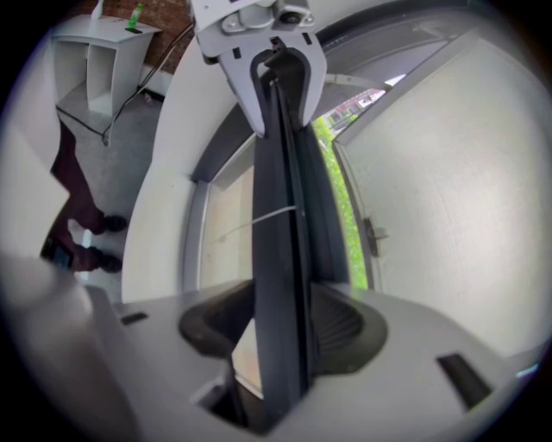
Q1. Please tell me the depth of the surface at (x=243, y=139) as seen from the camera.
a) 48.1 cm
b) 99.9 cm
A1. a)

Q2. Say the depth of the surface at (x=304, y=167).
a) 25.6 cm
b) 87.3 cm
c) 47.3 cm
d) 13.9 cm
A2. d)

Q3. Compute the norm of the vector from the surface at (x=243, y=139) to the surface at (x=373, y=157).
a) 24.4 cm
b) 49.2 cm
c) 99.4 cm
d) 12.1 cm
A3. b)

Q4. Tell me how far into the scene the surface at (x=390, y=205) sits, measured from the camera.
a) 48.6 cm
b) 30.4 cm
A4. b)

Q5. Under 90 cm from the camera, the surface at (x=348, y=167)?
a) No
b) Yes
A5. b)

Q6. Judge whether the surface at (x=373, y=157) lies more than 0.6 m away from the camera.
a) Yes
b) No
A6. b)

